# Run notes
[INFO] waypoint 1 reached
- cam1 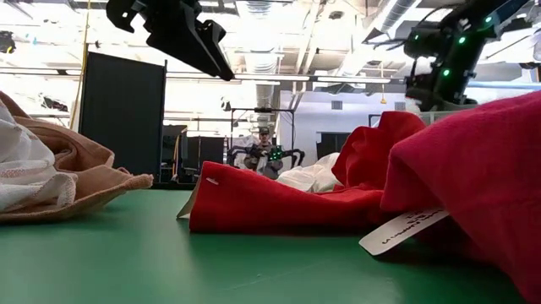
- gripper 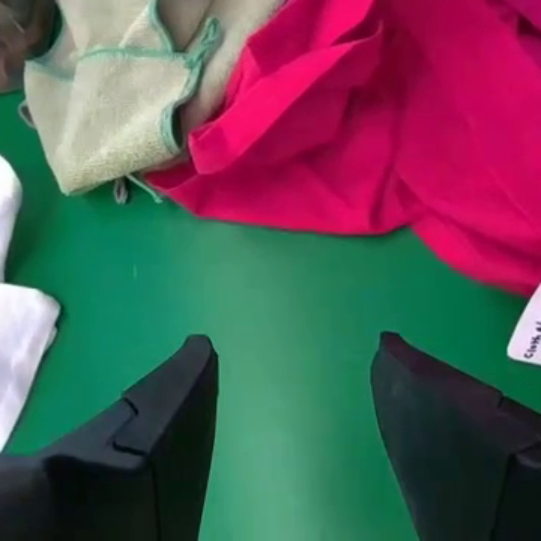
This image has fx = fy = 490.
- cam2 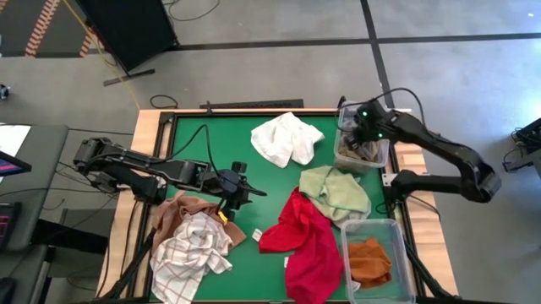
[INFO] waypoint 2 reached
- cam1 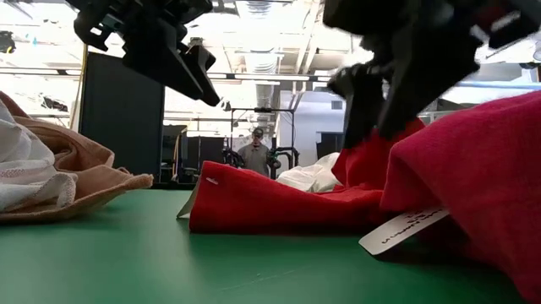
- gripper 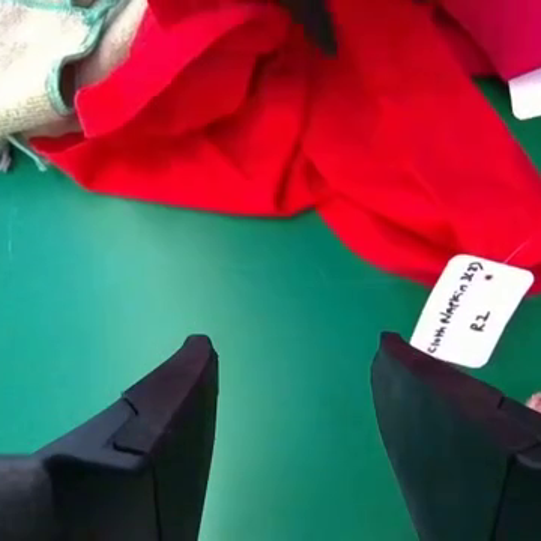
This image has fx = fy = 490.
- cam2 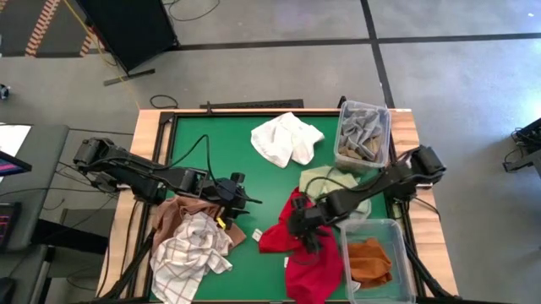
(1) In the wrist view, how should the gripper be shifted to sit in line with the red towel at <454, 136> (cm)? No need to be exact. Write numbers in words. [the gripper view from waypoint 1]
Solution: Ten centimetres to the right, four centimetres up.
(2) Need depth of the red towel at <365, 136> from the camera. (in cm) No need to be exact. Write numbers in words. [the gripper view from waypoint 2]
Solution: Twenty-four centimetres.
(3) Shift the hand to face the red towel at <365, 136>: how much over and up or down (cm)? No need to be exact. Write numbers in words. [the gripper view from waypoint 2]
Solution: Five centimetres to the right, four centimetres up.
